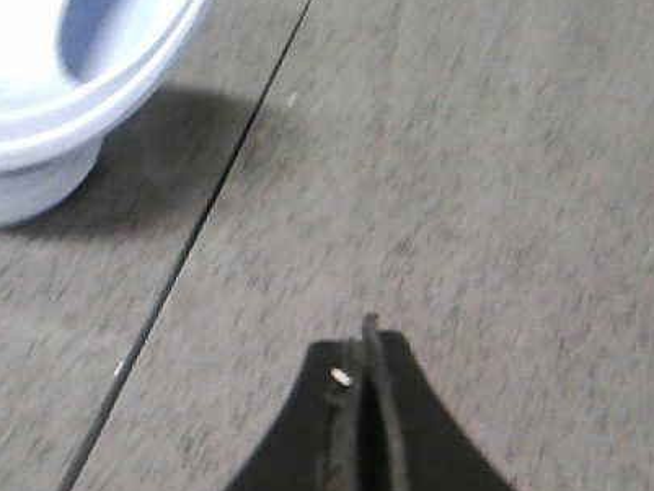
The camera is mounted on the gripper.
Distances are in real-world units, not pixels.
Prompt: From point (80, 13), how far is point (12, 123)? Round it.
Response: 0.06 metres or so.

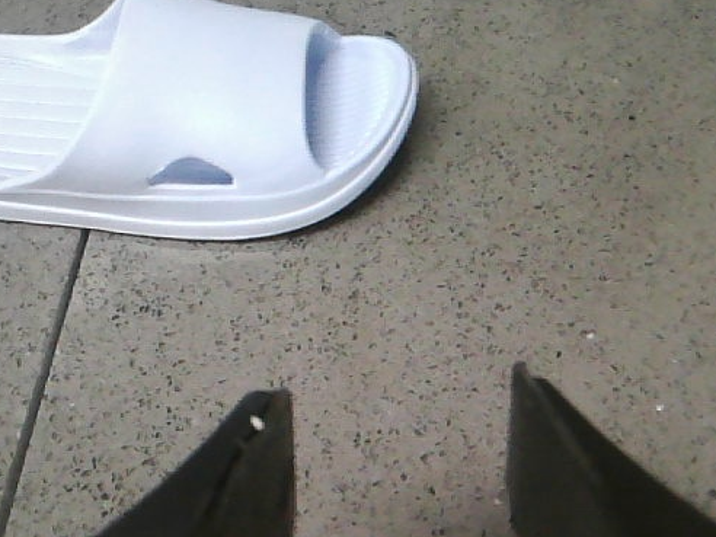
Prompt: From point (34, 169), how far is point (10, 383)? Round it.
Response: 0.08 metres or so.

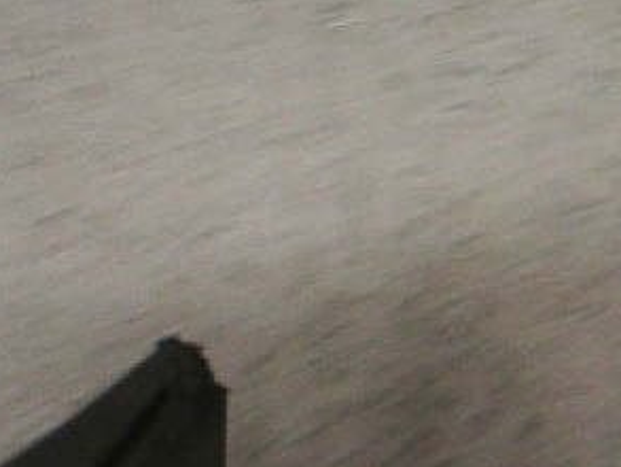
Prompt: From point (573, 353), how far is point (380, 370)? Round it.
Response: 0.04 metres or so.

